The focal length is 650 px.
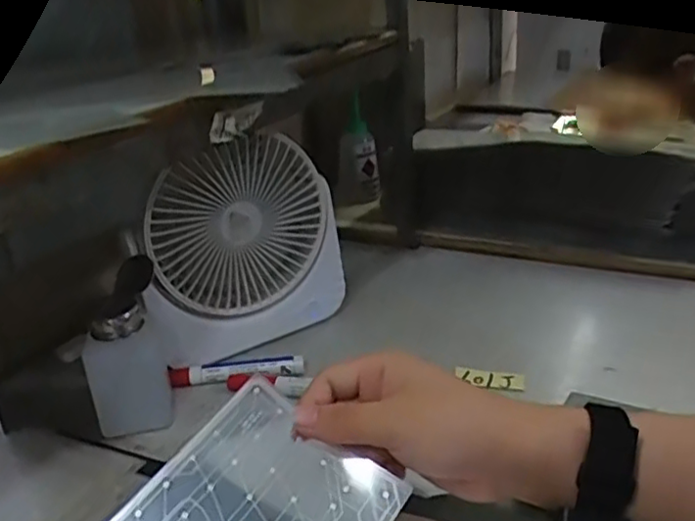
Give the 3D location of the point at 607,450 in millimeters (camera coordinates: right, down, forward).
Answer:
(135, 99, 338)

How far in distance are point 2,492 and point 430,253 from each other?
0.491 m

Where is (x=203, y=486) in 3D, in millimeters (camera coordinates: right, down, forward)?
(-76, 119, 342)

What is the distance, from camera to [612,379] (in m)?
0.566

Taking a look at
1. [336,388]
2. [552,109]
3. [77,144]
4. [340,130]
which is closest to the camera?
[77,144]

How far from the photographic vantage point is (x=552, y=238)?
781mm

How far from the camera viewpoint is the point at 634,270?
71.8 cm

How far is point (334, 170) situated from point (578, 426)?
721mm

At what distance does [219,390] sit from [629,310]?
424 millimetres

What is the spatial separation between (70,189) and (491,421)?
0.252m

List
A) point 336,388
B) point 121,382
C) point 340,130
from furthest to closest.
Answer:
1. point 340,130
2. point 121,382
3. point 336,388

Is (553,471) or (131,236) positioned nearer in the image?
(553,471)

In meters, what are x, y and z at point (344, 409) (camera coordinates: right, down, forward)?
(-0.002, 0.083, 0.362)

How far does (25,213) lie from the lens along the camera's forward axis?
0.324 metres

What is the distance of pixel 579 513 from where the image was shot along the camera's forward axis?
335 mm

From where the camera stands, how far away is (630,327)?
2.235ft

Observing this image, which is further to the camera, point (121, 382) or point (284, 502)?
point (121, 382)

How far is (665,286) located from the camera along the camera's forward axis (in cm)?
67.5

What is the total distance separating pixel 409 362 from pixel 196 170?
25.3cm

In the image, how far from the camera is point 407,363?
1.241 ft

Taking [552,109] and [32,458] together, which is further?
[552,109]

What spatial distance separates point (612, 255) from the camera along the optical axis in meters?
0.749

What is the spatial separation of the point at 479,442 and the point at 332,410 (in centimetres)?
8.1
